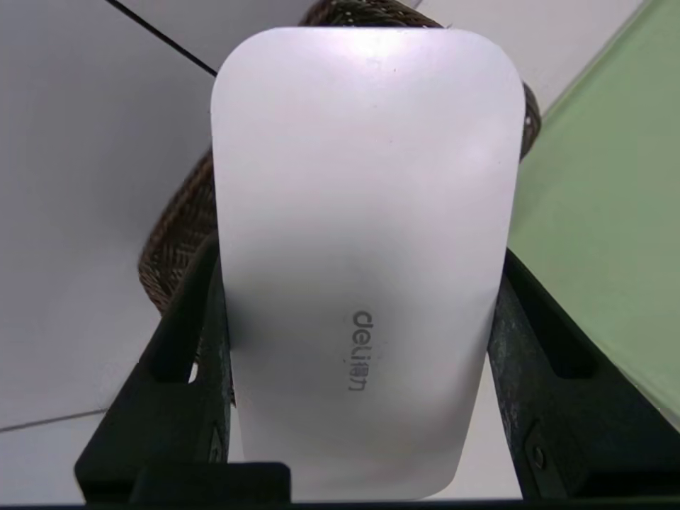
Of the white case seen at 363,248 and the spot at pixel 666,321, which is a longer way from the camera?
the spot at pixel 666,321
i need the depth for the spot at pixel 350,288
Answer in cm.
10.8 cm
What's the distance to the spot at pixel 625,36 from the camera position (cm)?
34.7 cm
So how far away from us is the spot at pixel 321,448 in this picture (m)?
0.128 m
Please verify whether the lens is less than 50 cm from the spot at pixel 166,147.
yes
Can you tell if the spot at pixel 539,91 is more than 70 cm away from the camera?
no
